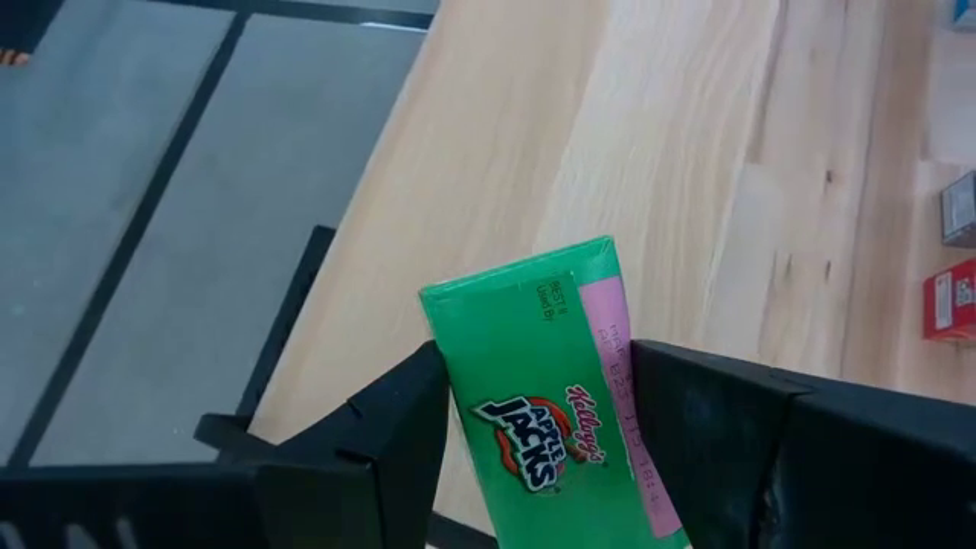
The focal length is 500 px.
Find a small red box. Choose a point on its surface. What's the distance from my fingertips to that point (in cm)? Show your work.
Where the fingertips would meet: pixel (538, 366), depth ≈ 11.0 cm
Small red box: pixel (950, 304), depth ≈ 32.5 cm
Forward = object depth − fingertip depth = 32.5 − 11.0 = 21.5 cm
Right of the fingertips ≈ 29.5 cm
Down from the fingertips ≈ -0.3 cm
Distance = √(forward² + right² + down²) = √(21.5² + 29.5² + (-0.3)²) = 36.5 cm
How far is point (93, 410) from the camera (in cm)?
134.9
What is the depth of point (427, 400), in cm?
8.6
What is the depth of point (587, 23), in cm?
29.0
